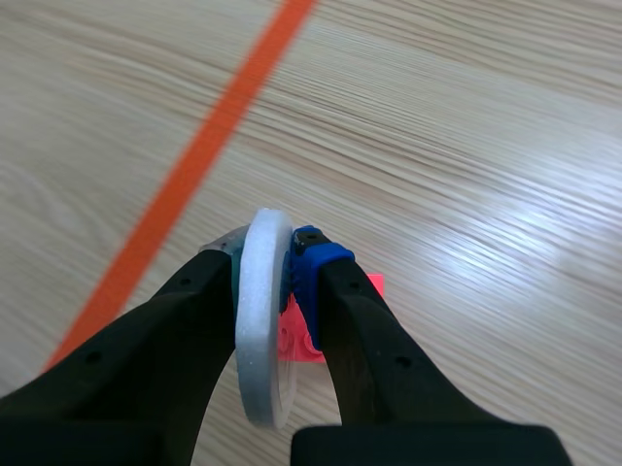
distance from camera to pixel (105, 49)? [cm] Depth: 24.1 centimetres.
Tell me the distance from the viewpoint to pixel (182, 172). [cm] That's 20.4 centimetres.
Does pixel (394, 150) lie beyond 40 centimetres of the camera? Answer yes or no. No
What's the distance to pixel (442, 162) from the camera position? [cm] Roughly 18.3 centimetres from the viewpoint.
